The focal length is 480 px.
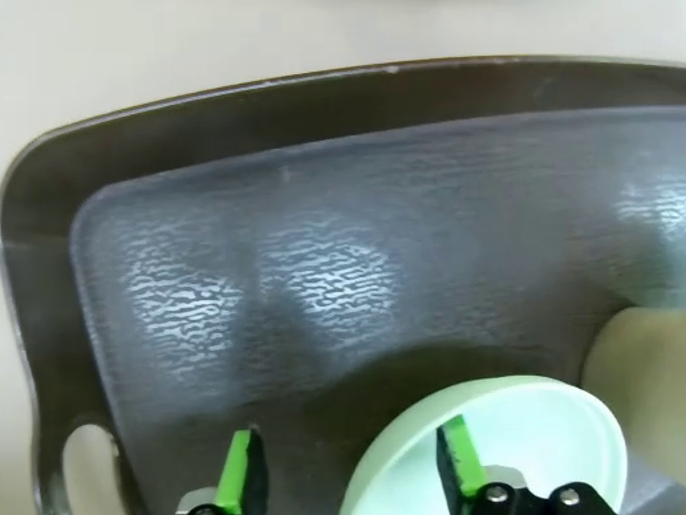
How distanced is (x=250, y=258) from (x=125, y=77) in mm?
77

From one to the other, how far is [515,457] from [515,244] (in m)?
0.09

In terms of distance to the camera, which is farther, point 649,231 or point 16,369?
point 649,231

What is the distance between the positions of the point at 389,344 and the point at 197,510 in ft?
0.33

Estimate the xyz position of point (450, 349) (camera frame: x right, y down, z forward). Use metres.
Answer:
(0.044, 0.037, 0.190)

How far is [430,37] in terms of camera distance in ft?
0.60

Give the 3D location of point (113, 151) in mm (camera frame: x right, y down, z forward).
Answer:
(-72, -34, 138)

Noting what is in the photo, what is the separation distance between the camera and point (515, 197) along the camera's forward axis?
19.9 centimetres

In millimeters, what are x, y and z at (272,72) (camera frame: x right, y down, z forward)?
(-24, -66, 162)

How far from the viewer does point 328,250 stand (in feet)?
0.56

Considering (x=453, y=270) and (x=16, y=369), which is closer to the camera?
(x=16, y=369)

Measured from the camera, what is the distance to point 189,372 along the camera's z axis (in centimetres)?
15.8

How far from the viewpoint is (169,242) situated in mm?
153

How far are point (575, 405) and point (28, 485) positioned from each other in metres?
0.20

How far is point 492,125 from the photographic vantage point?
193 millimetres

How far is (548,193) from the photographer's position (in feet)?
0.67

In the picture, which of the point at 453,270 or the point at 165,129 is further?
the point at 453,270

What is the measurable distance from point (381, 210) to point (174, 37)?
0.322ft

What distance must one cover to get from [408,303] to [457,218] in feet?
0.13

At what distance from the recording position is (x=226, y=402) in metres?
0.16

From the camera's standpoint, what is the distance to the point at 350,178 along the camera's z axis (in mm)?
173
